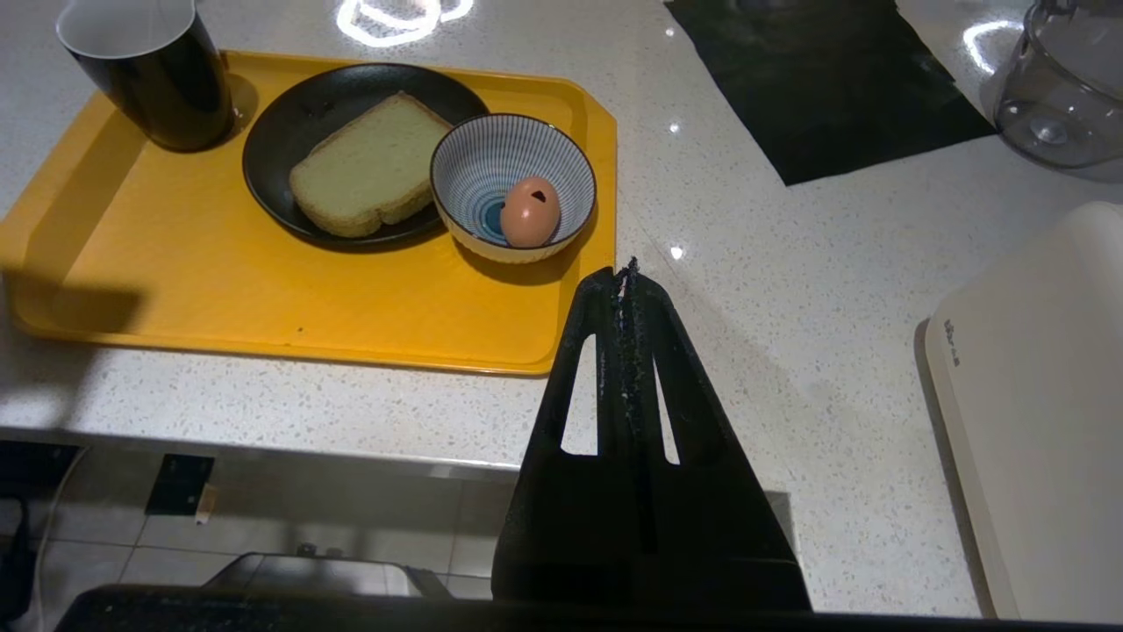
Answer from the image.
- grip width for the egg: 38 millimeters
- sensor-to-egg distance: 363 millimeters
